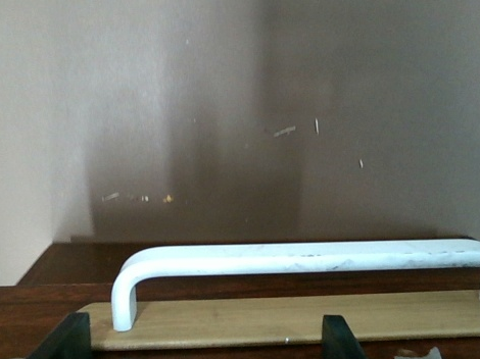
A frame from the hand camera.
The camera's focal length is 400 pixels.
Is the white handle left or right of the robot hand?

Right

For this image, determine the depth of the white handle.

About 16.2 cm

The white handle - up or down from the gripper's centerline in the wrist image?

Up

